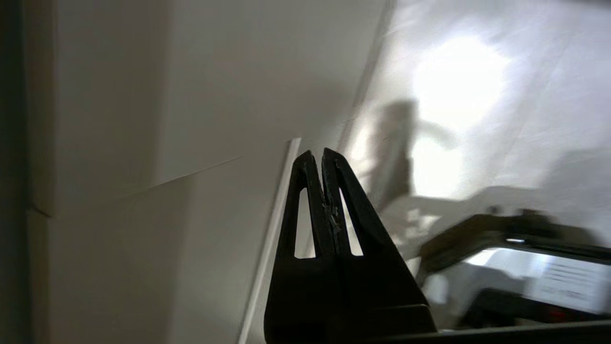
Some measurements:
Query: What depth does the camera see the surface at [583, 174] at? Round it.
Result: 73 cm
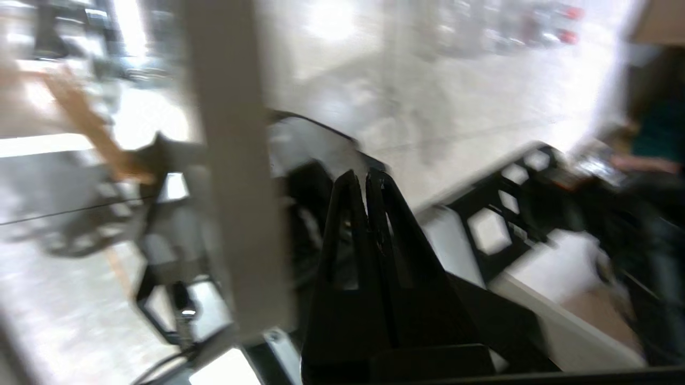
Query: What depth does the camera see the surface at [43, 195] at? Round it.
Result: 77 cm
